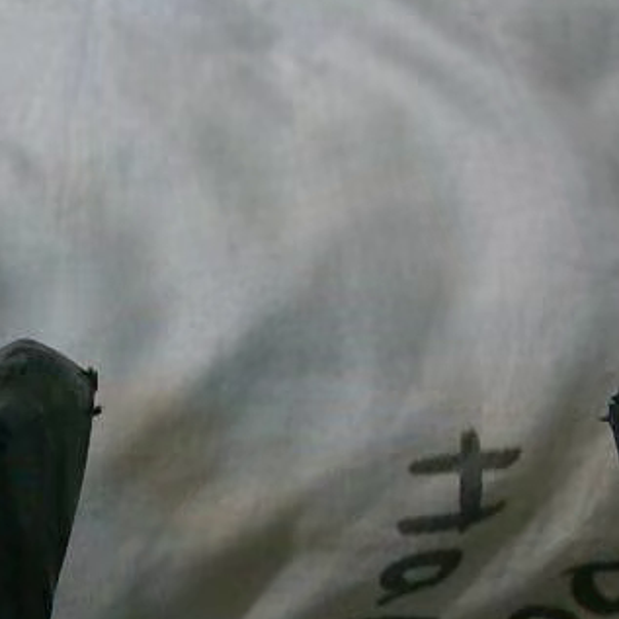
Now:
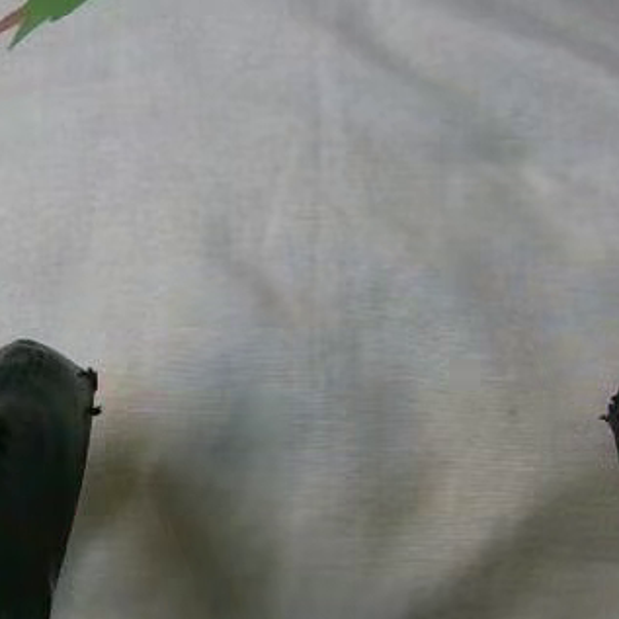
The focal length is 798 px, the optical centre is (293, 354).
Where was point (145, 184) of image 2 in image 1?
out of view
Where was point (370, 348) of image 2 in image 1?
[107, 199]
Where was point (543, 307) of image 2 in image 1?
[262, 161]
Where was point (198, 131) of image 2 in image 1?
out of view
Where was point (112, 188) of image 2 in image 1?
out of view
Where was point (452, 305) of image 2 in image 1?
[183, 162]
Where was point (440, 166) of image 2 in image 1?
[190, 51]
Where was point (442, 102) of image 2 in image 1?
out of view
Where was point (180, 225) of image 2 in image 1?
out of view
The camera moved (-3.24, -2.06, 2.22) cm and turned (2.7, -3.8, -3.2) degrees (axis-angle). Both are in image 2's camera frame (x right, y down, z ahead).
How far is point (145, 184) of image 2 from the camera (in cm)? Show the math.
Match in image 1: out of view, so can't triangulate
Depth ≈ 14.1 cm
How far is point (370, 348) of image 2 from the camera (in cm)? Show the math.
Match in image 1: (107, 199)
Lens distortion: small
Corrected for the turn = (107, 199) rotated by (-2.7, 3.8, 3.2) degrees = (171, 231)
Disparity in x = 171 - 370 = -199 px
Pixels from centre = 171 - 293 = -122 px
Depth = (focal length × move right - pixels from centre × move ahead) / disparity = (798 × (-3.24) - (-122) × 2.22) / (-199) = (-2585.52 - (-270.84)) / (-199) = -2314.68 / (-199) = 11.6 cm
